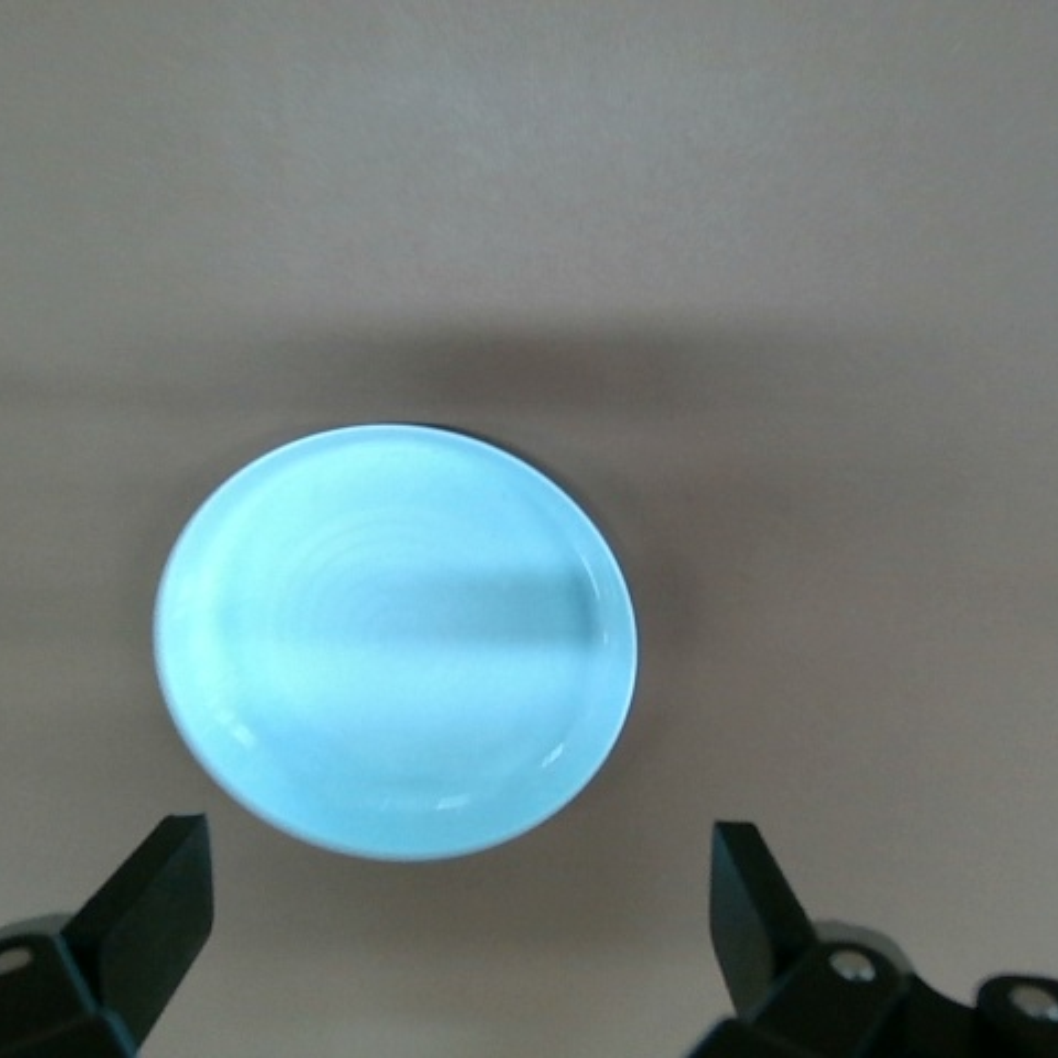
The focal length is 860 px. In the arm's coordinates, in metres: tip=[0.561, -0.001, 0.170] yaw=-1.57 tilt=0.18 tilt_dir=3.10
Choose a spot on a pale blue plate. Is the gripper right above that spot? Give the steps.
Pale blue plate: at (393, 640)
Spot straight below the gripper: (496, 554)
Offset right in the picture ≈ -0.042 m
Offset up in the picture ≈ -0.036 m
Picture right, in the arm's axes = (cos(yaw), sin(yaw)) = (cos(-1.57), sin(-1.57)) = (0.001, -1.000)
Picture up, in the arm's axes = (-sin(yaw), cos(yaw)) = (1.000, 0.001)
Move = offset right × picture right + offset up × picture up = -0.042 × (0.001, -1.000) + (-0.036) × (1.000, 0.001) = (-0.036, 0.042) m
Target = tip + move = (0.561, -0.001) + (-0.036, 0.042) = (0.525, 0.041) m
Distance to move = √((-0.036)² + 0.042²) = 0.055 m
Lined up (within 0.02 m)? 0.055 ≥ 0.02, so no
